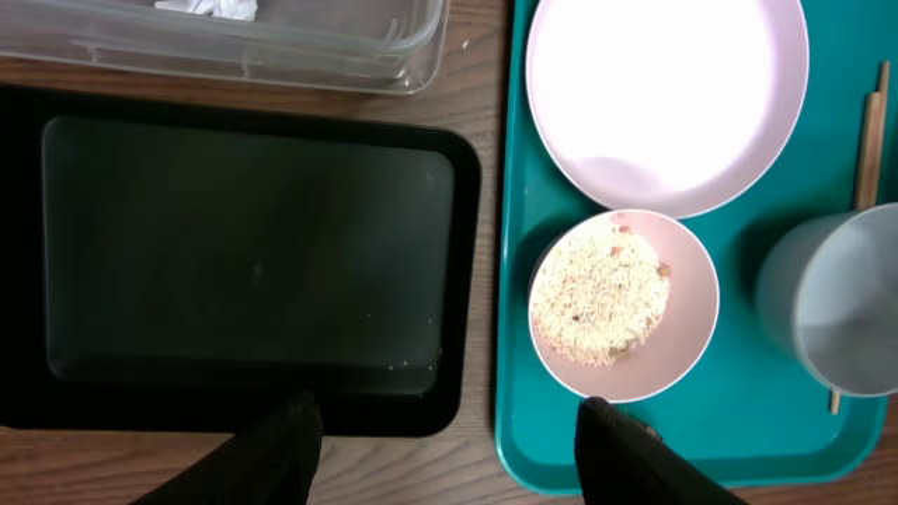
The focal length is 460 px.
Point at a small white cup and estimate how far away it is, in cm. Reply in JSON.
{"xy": [828, 281], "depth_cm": 32.1}
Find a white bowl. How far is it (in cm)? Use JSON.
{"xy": [627, 380], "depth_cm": 29.8}
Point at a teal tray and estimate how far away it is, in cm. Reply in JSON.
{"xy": [744, 420], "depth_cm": 34.9}
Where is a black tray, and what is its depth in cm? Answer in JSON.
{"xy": [242, 243], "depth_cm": 28.8}
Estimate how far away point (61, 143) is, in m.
0.268
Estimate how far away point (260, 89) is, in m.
0.279
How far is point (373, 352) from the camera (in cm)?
30.8
